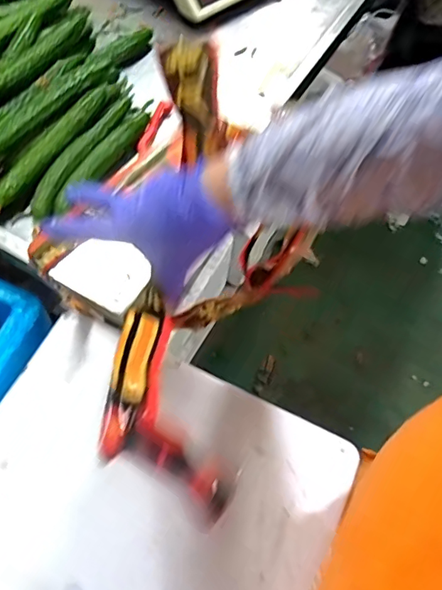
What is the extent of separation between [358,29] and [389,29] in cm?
10.1

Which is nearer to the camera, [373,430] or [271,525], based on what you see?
[271,525]

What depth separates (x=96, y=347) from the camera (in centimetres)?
59.3

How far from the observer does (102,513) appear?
0.520 metres

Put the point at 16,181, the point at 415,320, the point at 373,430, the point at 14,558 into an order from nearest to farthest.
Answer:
the point at 14,558 → the point at 16,181 → the point at 373,430 → the point at 415,320

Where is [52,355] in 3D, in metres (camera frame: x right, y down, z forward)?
(-0.198, 0.070, 0.586)

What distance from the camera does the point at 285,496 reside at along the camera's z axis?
54.1 cm

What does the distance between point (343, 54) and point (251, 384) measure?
1055 millimetres

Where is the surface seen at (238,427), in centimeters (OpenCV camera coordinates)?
(1.9, 14.7, 57.1)

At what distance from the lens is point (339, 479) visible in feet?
1.805

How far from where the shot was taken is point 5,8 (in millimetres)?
721

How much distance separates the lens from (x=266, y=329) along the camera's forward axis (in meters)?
1.491

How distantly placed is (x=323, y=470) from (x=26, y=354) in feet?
1.281

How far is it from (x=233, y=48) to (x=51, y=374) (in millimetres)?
620

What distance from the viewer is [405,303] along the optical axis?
1562 mm

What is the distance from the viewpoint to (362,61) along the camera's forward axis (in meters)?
1.556

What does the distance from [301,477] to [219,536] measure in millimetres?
105

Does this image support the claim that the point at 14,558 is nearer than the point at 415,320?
Yes

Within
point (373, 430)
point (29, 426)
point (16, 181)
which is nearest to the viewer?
point (29, 426)

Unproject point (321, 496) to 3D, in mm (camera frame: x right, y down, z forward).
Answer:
(105, 210, 542)

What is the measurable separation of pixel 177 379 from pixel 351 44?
1379 mm

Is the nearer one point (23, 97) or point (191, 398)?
point (191, 398)

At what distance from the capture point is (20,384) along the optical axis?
0.570 metres
